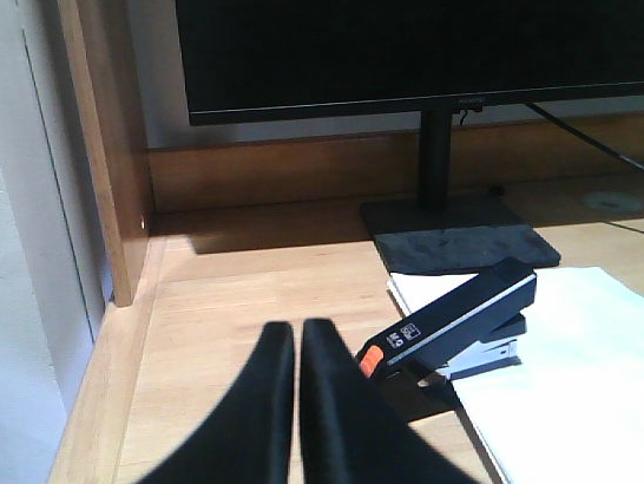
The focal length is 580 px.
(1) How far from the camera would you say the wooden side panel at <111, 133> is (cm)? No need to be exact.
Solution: 50 cm
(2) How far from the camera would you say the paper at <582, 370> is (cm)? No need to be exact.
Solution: 43 cm
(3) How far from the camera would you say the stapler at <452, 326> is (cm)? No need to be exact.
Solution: 39 cm
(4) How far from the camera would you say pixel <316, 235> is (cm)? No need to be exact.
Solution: 65 cm
